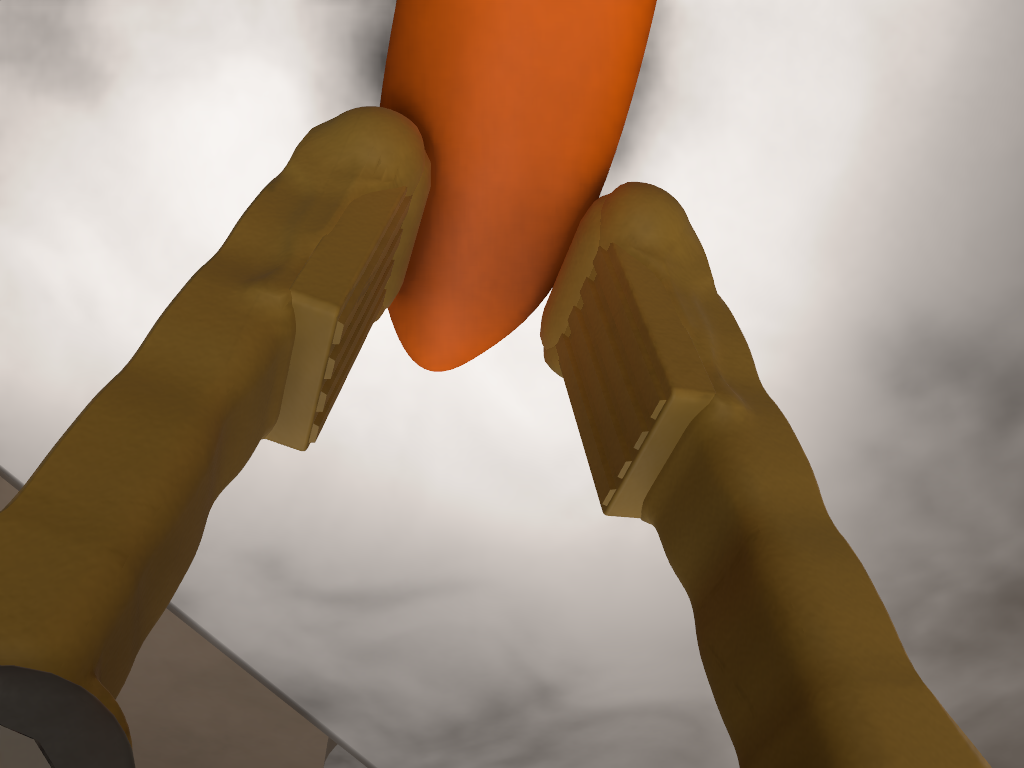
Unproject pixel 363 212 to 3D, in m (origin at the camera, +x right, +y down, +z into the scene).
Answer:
(-0.017, -0.020, 0.109)

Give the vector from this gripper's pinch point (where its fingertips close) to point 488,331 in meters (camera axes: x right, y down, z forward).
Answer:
(0.000, 0.013, 0.006)

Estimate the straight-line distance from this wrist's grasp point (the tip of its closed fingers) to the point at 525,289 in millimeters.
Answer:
9

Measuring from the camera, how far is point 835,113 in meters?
0.14

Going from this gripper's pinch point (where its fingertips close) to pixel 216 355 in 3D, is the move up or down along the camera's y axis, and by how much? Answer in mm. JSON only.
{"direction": "down", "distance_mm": 18}

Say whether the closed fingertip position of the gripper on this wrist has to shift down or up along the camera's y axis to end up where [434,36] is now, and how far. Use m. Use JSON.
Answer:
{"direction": "up", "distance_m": 0.022}

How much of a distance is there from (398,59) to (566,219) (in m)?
0.03

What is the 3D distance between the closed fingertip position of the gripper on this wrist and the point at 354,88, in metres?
0.03

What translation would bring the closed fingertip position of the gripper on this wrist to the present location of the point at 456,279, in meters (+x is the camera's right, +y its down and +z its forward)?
(-0.005, 0.006, -0.003)

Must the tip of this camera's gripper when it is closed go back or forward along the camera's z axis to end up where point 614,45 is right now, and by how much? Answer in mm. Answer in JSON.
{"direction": "back", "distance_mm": 22}

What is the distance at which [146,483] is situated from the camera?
0.243ft

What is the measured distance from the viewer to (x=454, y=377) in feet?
0.59

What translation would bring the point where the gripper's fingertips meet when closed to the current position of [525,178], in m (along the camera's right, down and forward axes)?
(0.005, -0.006, -0.013)

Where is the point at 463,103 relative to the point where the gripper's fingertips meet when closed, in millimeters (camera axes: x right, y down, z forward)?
(-3, -14, -18)

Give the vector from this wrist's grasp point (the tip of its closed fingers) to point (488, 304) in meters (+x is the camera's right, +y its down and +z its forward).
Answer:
(0.000, 0.009, 0.001)

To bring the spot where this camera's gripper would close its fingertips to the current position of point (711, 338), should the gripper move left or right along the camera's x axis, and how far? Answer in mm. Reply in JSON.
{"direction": "right", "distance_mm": 27}

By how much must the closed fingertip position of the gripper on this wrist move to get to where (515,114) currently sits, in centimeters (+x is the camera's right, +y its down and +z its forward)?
(0.4, -1.2, -1.8)

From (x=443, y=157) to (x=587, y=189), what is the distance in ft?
0.06

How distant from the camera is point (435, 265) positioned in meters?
0.13

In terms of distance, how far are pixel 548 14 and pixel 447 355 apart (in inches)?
2.11
